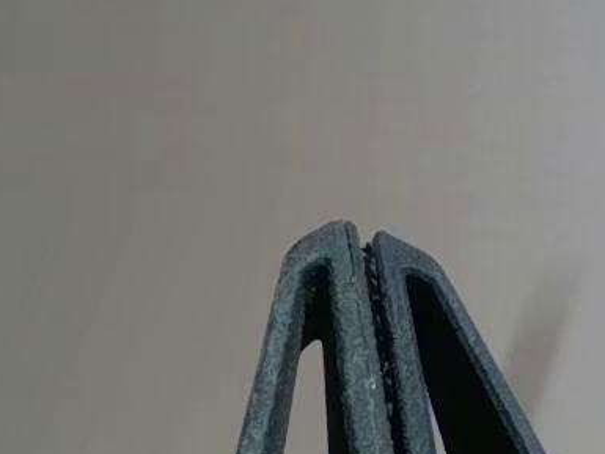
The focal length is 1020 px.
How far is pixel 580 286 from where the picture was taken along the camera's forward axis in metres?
0.557

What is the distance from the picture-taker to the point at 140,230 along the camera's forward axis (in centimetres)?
52.0

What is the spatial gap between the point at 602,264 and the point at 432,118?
0.432ft

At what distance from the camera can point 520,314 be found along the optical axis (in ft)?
1.850

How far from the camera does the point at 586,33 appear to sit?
48.4 centimetres

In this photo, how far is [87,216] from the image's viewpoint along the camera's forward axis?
51.4cm

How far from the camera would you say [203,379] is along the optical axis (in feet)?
1.875

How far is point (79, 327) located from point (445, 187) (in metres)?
0.208

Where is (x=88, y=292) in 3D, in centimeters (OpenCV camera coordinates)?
(-11.3, 3.5, 53.7)

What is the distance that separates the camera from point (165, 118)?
0.490m

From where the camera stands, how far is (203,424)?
1.928ft

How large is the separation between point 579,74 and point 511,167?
55mm

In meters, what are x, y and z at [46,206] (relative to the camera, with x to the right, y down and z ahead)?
(-0.128, -0.010, 0.509)

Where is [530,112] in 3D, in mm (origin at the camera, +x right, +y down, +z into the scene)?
(109, -55, 502)

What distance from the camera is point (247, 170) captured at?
1.663 feet
